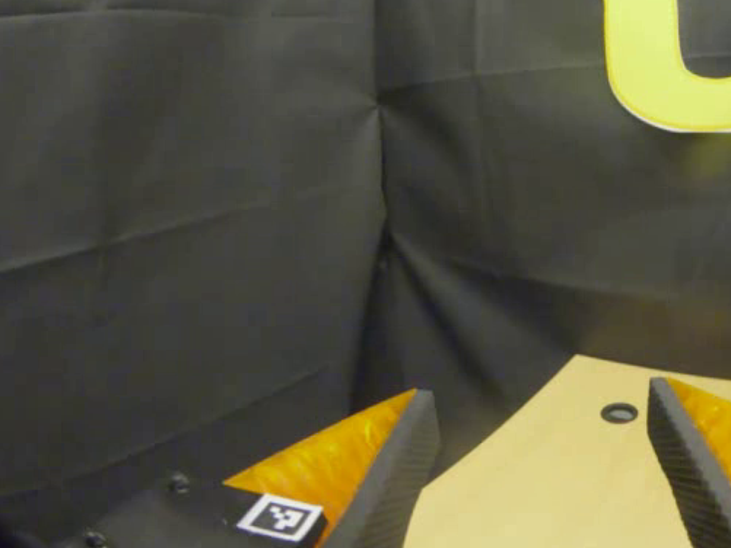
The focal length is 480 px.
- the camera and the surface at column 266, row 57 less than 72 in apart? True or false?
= True
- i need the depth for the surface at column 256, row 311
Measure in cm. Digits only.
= 88.3
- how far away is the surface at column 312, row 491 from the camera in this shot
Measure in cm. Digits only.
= 10.3
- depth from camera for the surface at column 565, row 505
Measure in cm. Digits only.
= 52.1
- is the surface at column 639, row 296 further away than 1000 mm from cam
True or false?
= False
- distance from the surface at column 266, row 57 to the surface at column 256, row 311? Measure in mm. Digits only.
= 535
